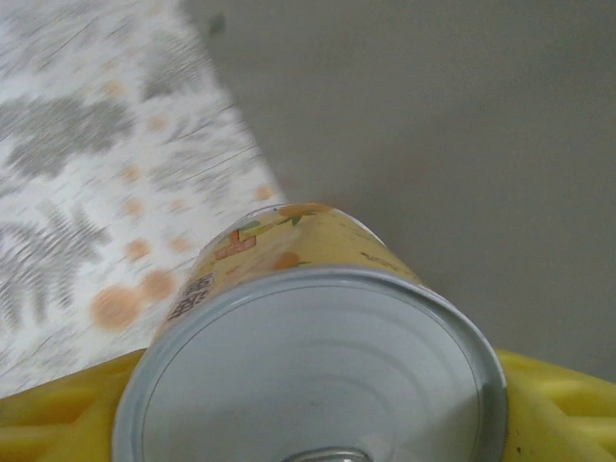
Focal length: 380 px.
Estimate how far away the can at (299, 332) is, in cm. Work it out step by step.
Physical size ~ 5.5 cm
Edges: (158, 332), (479, 332)
Size in the image = 479 - 158 = 321 px
Depth = focal length * physical size / size in the image = 380 * 5.5 / 321 = 6.5 cm
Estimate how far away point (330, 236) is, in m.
0.081
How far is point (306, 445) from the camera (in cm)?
6.8
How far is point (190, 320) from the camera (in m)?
0.060
